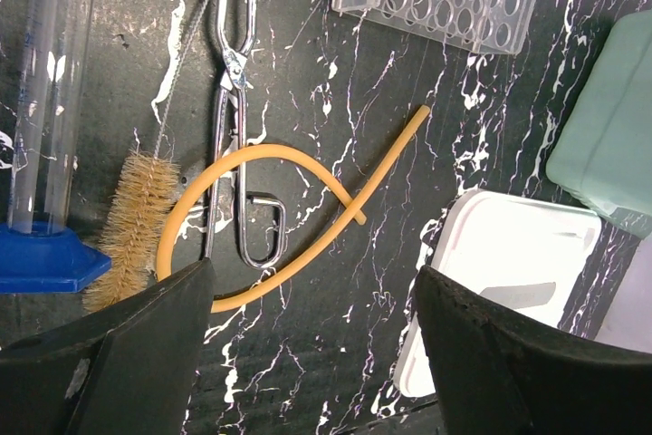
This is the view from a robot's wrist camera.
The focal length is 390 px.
From the hand's current position, the small bristle brush located at (147, 186) is to the left.
Along the tool axis, the tan rubber tubing sits beyond the tool tip by 3.2 in.
The camera is separated from the small bristle brush located at (147, 186) by 7.2 in.
Relative to the gripper, the tan rubber tubing is on the left.
